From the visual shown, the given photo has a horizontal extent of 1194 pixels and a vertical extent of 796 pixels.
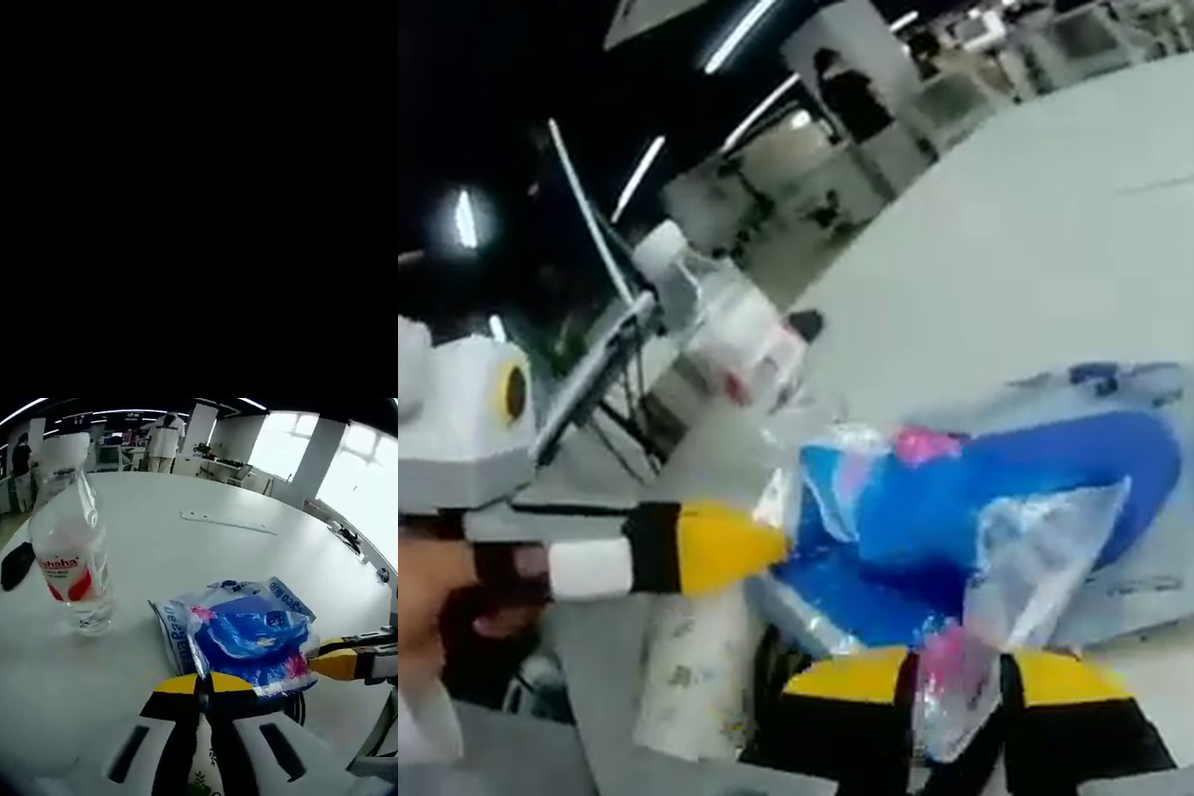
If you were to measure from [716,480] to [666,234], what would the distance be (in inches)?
9.08

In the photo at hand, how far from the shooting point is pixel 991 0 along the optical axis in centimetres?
237.2

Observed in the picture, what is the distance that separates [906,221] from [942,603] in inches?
22.83

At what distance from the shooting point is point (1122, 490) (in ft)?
0.45

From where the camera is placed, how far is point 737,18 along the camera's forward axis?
352.0 cm

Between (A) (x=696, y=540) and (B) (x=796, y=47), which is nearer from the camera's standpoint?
(A) (x=696, y=540)

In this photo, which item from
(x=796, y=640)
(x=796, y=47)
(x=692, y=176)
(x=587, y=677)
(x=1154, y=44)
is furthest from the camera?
(x=692, y=176)

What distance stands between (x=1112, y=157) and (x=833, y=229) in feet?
13.61

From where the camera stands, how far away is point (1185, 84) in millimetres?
404

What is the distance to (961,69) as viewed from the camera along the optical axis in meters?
2.04

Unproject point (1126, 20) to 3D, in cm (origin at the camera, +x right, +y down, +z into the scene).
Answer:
(150.7, -206.2, 163.0)

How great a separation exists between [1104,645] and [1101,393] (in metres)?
0.11

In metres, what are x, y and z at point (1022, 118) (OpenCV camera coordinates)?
(0.360, -0.500, 0.712)

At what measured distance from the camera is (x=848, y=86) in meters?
2.87

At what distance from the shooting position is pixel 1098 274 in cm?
25.6

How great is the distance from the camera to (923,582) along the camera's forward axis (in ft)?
0.49

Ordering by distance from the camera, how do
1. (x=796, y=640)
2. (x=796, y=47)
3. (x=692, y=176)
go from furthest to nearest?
(x=692, y=176)
(x=796, y=47)
(x=796, y=640)

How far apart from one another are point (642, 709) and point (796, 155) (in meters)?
4.90

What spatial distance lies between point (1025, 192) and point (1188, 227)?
23.8 centimetres

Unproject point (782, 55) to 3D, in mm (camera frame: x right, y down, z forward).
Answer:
(-390, -3229, 4003)

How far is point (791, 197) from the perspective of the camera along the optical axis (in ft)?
14.94

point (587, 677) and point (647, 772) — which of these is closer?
point (647, 772)

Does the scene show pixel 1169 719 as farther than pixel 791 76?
No
